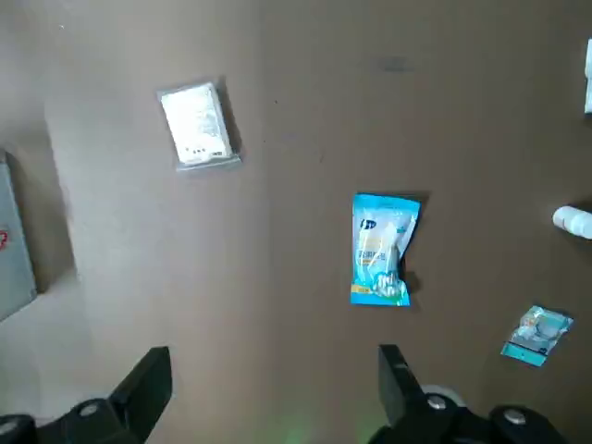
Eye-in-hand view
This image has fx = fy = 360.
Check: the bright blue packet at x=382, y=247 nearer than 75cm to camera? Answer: yes
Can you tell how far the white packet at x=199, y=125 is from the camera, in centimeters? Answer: about 48.1cm
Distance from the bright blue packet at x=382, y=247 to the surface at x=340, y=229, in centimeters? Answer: about 6.6cm
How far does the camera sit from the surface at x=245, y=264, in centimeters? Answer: about 56.4cm
